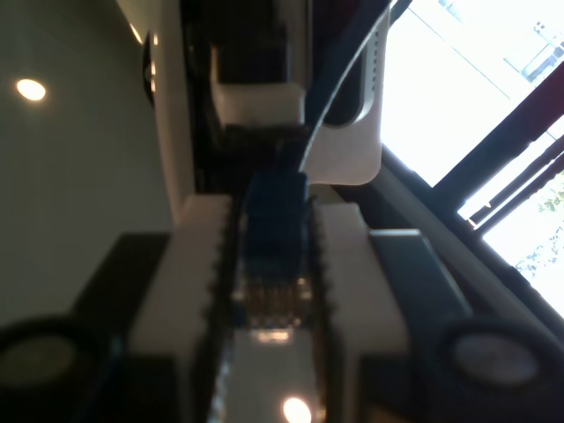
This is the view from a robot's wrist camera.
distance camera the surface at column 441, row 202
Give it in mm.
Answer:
2750 mm from the camera.
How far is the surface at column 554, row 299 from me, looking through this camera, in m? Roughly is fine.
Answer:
Maybe 2.59 m.
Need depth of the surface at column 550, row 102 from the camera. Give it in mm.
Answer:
2509 mm.
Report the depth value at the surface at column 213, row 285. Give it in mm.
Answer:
84 mm.
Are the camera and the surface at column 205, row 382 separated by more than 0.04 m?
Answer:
Yes
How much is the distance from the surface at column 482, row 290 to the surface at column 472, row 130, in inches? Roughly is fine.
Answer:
The distance is about 31 in.
